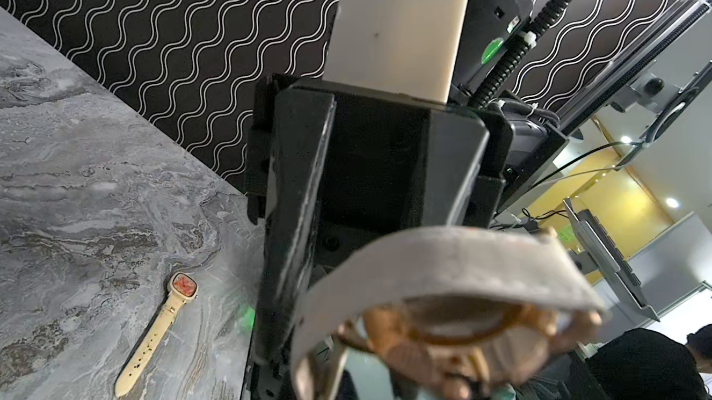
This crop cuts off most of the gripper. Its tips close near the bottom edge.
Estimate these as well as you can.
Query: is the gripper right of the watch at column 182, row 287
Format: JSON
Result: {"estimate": true}
